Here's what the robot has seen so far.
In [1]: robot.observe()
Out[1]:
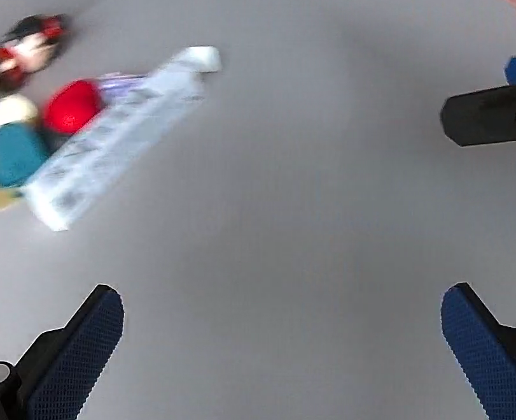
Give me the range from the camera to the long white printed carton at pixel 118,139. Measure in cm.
23.5 centimeters

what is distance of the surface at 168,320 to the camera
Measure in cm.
19.4 centimeters

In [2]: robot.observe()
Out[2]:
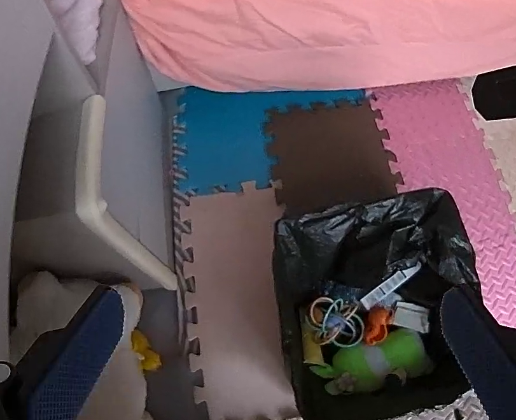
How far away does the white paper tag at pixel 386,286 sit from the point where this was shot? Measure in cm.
65.7 centimeters

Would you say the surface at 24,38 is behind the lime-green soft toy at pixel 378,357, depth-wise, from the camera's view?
no

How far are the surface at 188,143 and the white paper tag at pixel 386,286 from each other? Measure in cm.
61.1 centimeters

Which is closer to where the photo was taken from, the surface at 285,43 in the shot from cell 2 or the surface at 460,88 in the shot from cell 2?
the surface at 285,43 in the shot from cell 2

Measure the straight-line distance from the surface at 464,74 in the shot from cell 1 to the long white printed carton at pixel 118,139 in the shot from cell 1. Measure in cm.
29.7 centimeters

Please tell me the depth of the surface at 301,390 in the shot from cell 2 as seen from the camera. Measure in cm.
56.3 centimeters

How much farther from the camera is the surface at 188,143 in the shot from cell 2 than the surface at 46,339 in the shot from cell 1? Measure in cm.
91.7 centimeters

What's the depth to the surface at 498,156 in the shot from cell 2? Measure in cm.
89.6 centimeters

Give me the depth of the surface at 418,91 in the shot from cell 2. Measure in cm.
99.5 centimeters

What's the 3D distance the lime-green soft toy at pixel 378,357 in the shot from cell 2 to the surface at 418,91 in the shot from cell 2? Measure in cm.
71.8 centimeters

